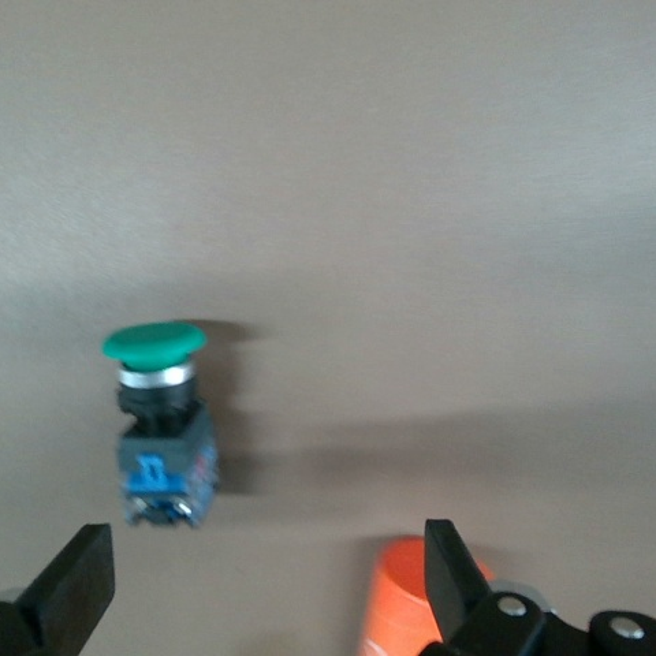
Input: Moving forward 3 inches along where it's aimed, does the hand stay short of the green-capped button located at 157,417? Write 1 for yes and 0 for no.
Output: 0
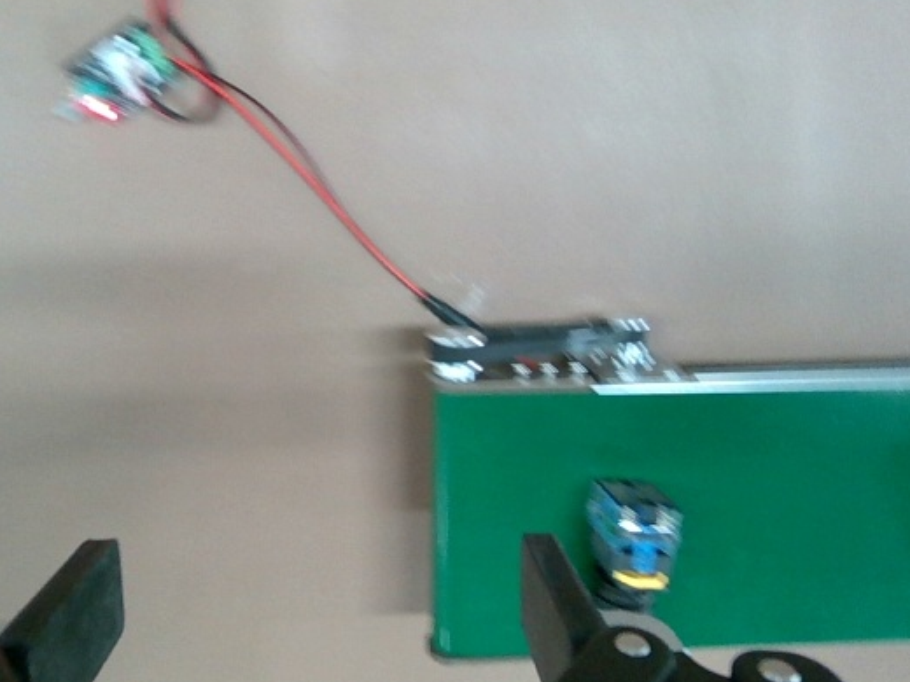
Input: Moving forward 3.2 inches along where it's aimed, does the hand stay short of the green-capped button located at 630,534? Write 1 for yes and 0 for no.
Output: 1
